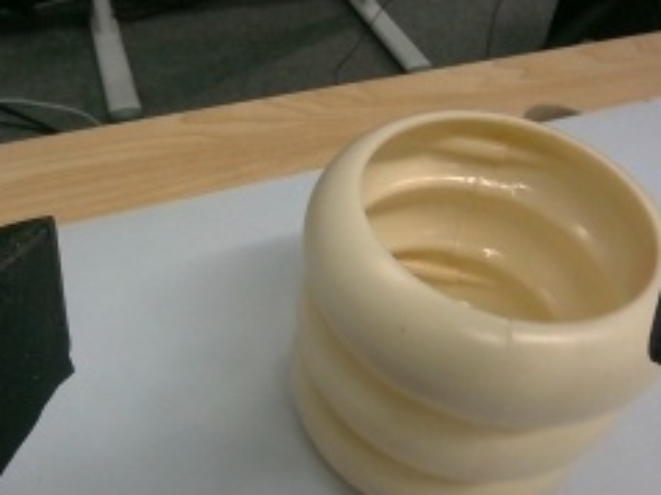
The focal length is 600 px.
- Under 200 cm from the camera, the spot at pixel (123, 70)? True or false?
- True
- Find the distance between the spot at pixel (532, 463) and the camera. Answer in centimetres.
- 16.6 cm
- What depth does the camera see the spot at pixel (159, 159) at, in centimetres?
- 33.9 cm
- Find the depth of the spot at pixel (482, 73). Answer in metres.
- 0.438 m
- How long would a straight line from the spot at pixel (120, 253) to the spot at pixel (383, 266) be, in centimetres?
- 16.3 cm
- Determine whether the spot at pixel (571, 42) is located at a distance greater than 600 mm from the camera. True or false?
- True
